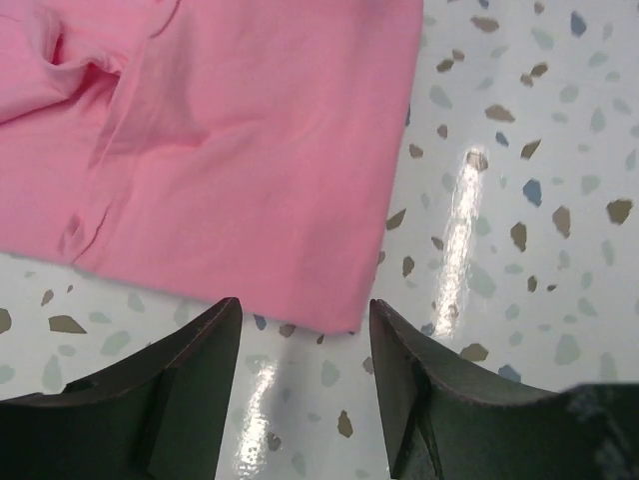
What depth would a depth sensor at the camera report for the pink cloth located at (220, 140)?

271mm.

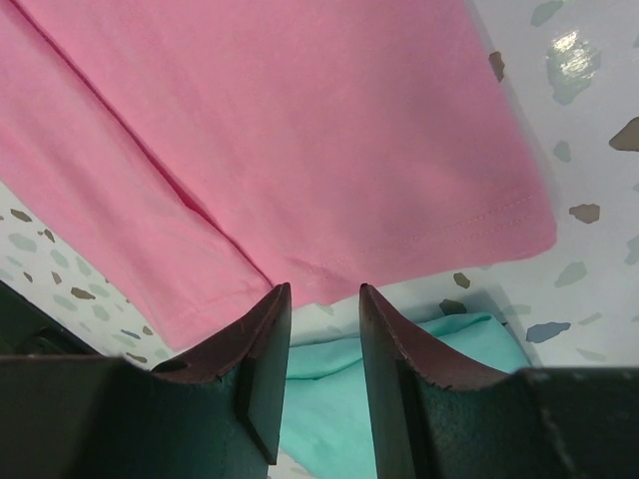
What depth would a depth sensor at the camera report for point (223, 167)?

178mm.

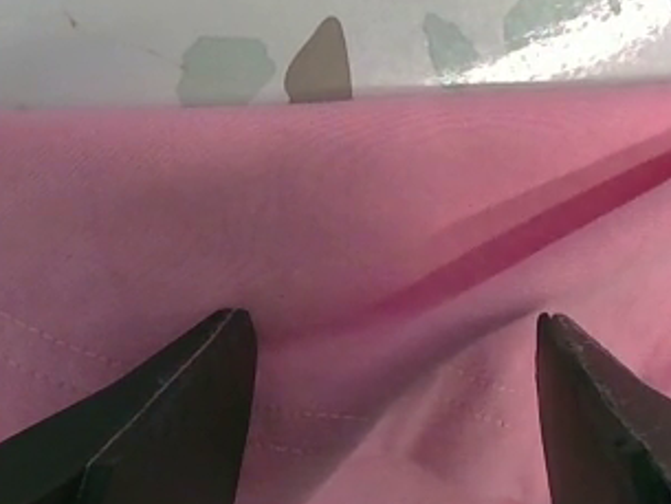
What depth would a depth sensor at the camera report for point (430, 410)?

167mm.

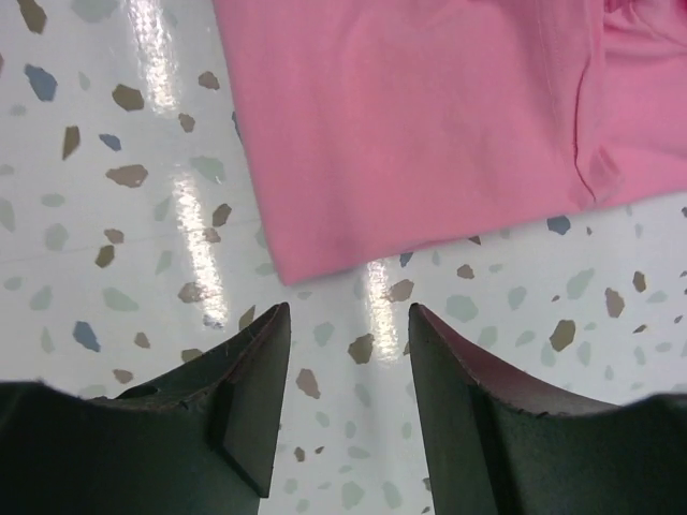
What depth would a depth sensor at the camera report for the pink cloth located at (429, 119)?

233mm.

